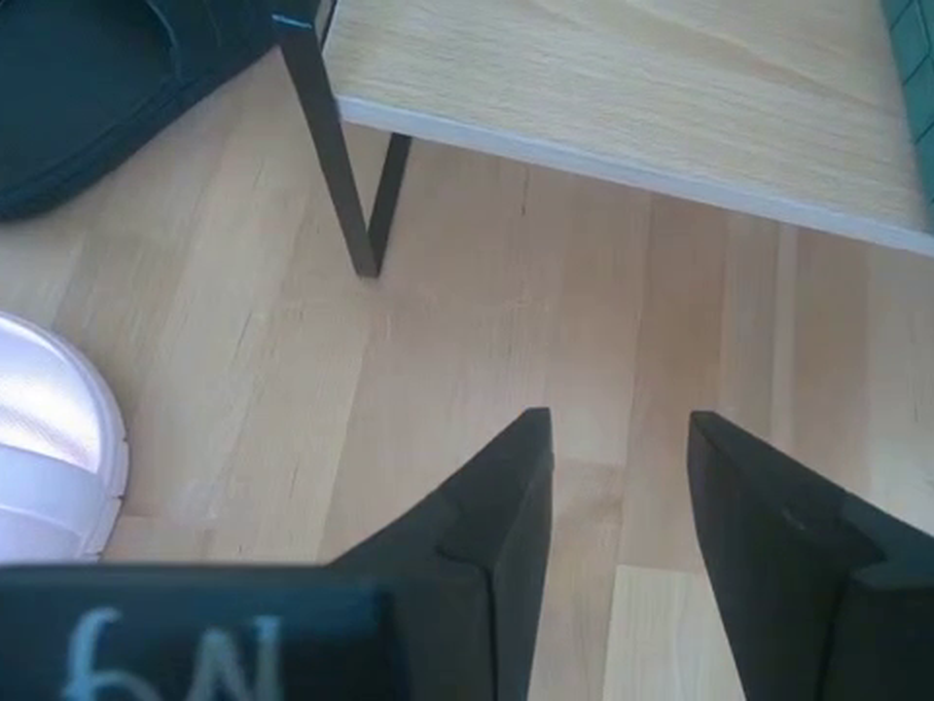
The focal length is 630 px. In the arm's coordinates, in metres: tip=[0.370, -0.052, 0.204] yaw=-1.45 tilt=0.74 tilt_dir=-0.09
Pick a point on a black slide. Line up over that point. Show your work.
Black slide: at (72, 74)
Going straight down, the gripper lands at: (501, 540)
Offset right in the image ≈ -0.228 m
Offset up in the image ≈ 0.217 m
Image right, in the arm's axes = (cos(yaw), sin(yaw)) = (cos(-1.45), sin(-1.45)) = (0.121, -0.993)
Image up, in the arm's axes = (-sin(yaw), cos(yaw)) = (0.993, 0.121)
Move = offset right × image right + offset up × image up = -0.228 × (0.121, -0.993) + 0.217 × (0.993, 0.121) = (0.188, 0.253) m
Goal = tip + move = (0.370, -0.052) + (0.188, 0.253) = (0.558, 0.201) m
Length of the move = √(0.188² + 0.253²) = 0.315 m
Lined up already (within 0.02 m)? 0.315 ≥ 0.02, so no
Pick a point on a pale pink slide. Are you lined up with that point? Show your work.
Pale pink slide: at (34, 446)
Going straight down, the gripper lands at: (501, 540)
Offset right in the image ≈ -0.199 m
Offset up in the image ≈ 0.031 m
Image right, in the arm's axes = (cos(yaw), sin(yaw)) = (cos(-1.45), sin(-1.45)) = (0.121, -0.993)
Image up, in the arm's axes = (-sin(yaw), cos(yaw)) = (0.993, 0.121)
Move = offset right × image right + offset up × image up = -0.199 × (0.121, -0.993) + 0.031 × (0.993, 0.121) = (0.007, 0.201) m
Goal = tip + move = (0.370, -0.052) + (0.007, 0.201) = (0.377, 0.149) m
Length of the move = √(0.007² + 0.201²) = 0.201 m
Lined up (within 0.02 m)? 0.201 ≥ 0.02, so no
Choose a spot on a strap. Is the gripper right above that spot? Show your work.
Strap: at (4, 478)
Going straight down, the gripper lands at: (501, 540)
Offset right in the image ≈ -0.194 m
Offset up in the image ≈ 0.015 m
Image right, in the arm's axes = (cos(yaw), sin(yaw)) = (cos(-1.45), sin(-1.45)) = (0.121, -0.993)
Image up, in the arm's axes = (-sin(yaw), cos(yaw)) = (0.993, 0.121)
Move = offset right × image right + offset up × image up = -0.194 × (0.121, -0.993) + 0.015 × (0.993, 0.121) = (-0.009, 0.194) m
Goal = tip + move = (0.370, -0.052) + (-0.009, 0.194) = (0.361, 0.142) m
Length of the move = √((-0.009)² + 0.194²) = 0.194 m
Lined up (within 0.02 m)? 0.194 ≥ 0.02, so no
